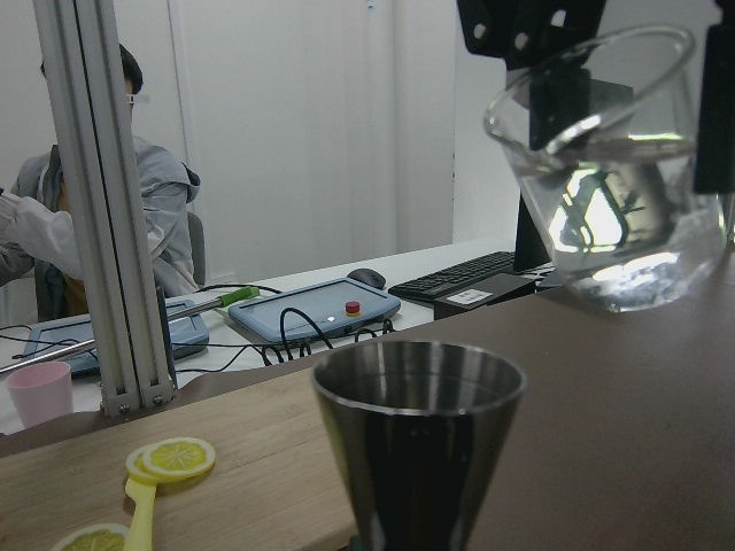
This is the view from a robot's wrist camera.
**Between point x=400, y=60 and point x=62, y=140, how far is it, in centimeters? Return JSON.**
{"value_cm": 221.4}

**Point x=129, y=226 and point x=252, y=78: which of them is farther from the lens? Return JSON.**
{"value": "point x=252, y=78"}

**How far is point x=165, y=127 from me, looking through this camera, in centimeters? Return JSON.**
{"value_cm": 234.2}

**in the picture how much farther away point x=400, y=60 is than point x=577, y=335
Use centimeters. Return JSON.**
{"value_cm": 174.4}

